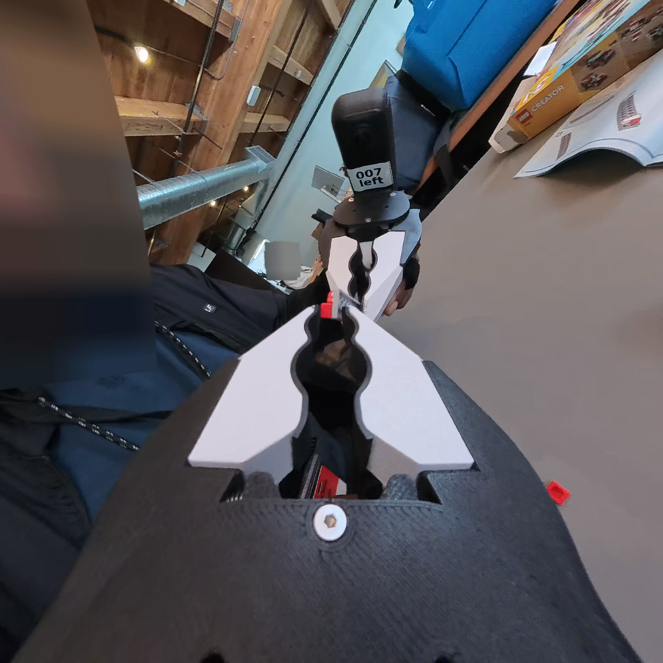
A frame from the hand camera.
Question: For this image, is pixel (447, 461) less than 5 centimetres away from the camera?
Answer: No.

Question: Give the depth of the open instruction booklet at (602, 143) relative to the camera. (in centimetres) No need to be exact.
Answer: Its depth is about 23 centimetres.

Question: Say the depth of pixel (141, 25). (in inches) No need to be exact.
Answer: Maybe 106 inches.

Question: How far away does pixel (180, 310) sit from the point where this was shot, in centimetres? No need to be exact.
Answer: 39 centimetres from the camera.

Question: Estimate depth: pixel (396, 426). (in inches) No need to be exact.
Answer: Estimated at 3 inches.

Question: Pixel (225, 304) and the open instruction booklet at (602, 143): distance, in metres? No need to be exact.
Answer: That's roughly 0.46 metres.

